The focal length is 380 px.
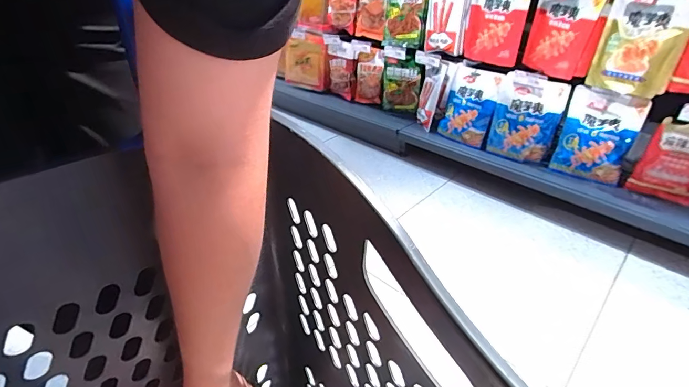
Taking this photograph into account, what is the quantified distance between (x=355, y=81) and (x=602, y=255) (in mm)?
1144

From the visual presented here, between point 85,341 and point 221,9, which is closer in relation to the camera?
point 221,9

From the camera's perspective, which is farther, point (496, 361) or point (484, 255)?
point (484, 255)

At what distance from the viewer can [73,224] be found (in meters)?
0.31

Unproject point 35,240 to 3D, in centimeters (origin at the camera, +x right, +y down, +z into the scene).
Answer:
(-23.7, 3.7, 29.4)

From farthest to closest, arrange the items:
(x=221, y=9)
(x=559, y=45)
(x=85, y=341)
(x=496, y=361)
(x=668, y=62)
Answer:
(x=559, y=45), (x=668, y=62), (x=85, y=341), (x=496, y=361), (x=221, y=9)

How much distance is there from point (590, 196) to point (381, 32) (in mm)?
931

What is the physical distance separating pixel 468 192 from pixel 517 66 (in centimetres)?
45.2

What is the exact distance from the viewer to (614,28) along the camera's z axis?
107.5cm

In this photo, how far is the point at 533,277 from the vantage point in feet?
3.99

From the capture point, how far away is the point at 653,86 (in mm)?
1067

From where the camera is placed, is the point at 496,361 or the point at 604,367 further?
the point at 604,367

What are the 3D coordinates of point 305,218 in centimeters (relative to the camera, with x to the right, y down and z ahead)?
(-3.9, 2.6, 38.5)

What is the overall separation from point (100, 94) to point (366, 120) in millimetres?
1395

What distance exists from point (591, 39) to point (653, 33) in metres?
0.14

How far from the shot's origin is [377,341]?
0.35m

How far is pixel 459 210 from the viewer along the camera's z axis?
1.38m

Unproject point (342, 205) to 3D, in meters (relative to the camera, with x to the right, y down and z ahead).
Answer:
(-0.002, 0.010, 0.329)

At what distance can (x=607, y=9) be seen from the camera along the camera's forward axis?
104.9 centimetres

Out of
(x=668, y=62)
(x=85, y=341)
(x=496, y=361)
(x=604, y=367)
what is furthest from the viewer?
(x=604, y=367)

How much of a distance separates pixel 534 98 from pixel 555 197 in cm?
32.5

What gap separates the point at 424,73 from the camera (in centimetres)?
146.7

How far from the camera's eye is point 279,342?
523 millimetres
